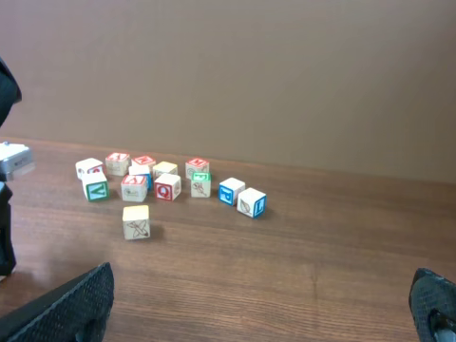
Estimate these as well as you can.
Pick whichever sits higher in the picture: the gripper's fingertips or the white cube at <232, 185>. the white cube at <232, 185>
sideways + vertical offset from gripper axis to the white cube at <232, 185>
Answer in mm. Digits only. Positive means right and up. [-49, -150]
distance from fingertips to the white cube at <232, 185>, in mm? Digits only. 387
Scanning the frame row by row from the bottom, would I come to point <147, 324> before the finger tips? yes
